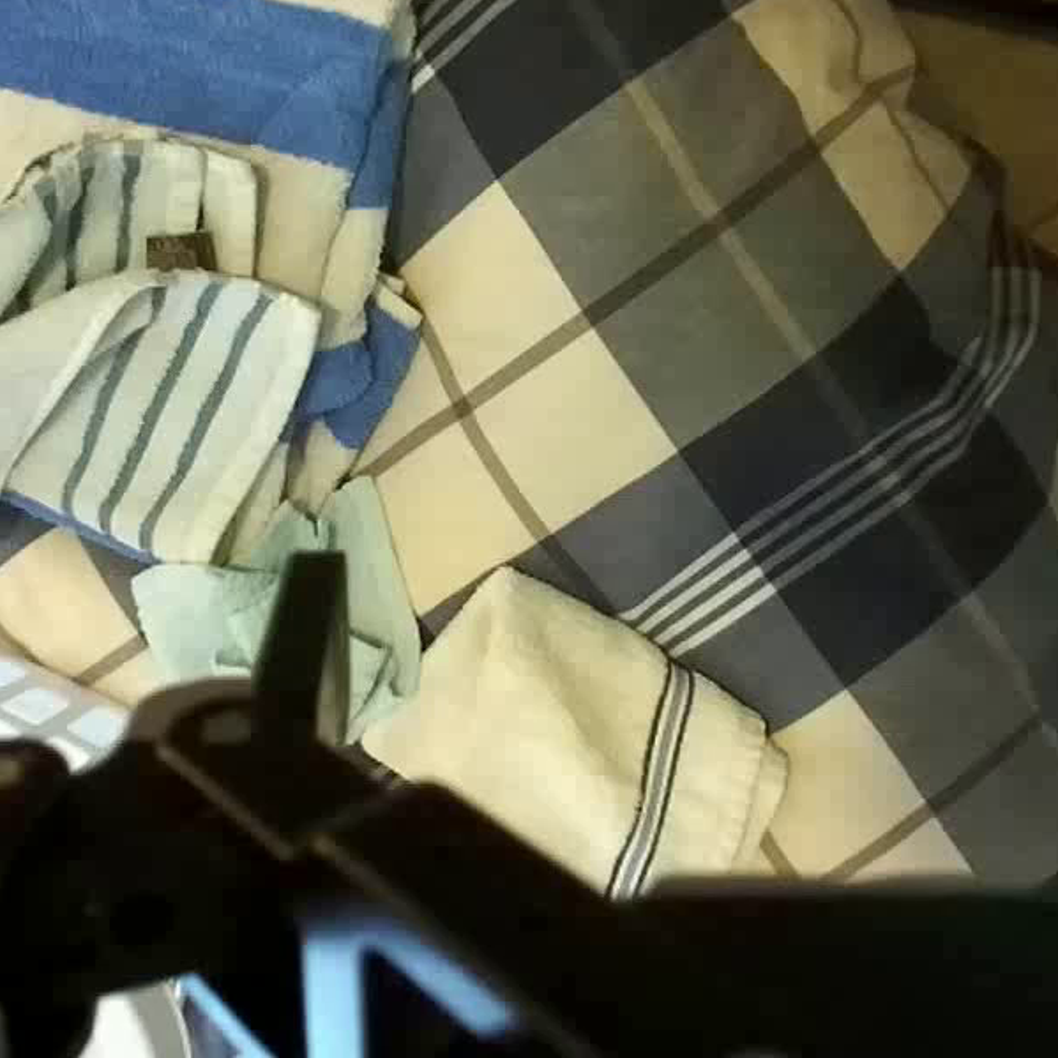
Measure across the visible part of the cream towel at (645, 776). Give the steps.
True size ~ 19.8 cm
Edges: (429, 650), (766, 847)
Size in the image = sqrt((766 - 429)**2 + (847 - 650)**2) = 390 px
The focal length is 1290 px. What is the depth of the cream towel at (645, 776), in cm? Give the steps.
Distance from the camera = focal length * true size / size in the image = 1290 * 19.8 / 390 = 65.5 cm
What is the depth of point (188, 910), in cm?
11.4
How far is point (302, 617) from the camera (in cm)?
13.9
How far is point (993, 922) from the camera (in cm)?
9.4
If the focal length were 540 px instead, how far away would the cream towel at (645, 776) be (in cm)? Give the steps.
Distance from the camera = focal length * true size / size in the image = 540 * 19.8 / 390 = 27.4 cm
